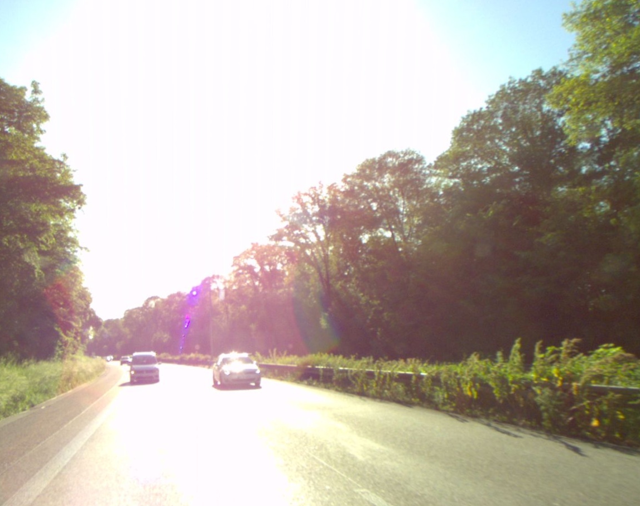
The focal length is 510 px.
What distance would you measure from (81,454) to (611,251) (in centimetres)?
3137

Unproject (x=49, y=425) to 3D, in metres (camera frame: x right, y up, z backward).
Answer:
(-6.66, -4.17, -11.02)

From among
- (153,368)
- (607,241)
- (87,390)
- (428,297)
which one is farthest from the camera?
(428,297)

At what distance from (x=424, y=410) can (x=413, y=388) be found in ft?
2.86

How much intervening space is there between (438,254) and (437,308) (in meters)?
4.56

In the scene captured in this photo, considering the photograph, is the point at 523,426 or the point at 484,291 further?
the point at 484,291

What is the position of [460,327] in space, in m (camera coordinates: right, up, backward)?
(10.12, -5.99, -42.77)

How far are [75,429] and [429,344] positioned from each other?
128 feet

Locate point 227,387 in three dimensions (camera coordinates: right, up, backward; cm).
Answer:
(-461, -666, -2466)

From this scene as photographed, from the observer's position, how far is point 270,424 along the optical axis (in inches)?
448

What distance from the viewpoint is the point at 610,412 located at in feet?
27.8

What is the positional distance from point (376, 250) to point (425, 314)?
1221 inches

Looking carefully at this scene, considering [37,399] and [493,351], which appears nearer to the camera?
[37,399]

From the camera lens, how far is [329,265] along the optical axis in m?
79.0

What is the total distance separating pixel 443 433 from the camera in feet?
32.8

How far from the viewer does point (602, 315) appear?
3300 cm

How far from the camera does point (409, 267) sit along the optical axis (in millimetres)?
53547

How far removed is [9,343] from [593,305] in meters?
34.9

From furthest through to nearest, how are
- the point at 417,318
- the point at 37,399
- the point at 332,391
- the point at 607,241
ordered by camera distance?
the point at 417,318, the point at 607,241, the point at 332,391, the point at 37,399

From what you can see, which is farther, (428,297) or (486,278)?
(428,297)

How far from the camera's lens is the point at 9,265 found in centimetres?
2256

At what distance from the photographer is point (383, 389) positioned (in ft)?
50.3

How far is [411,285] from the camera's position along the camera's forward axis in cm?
5113
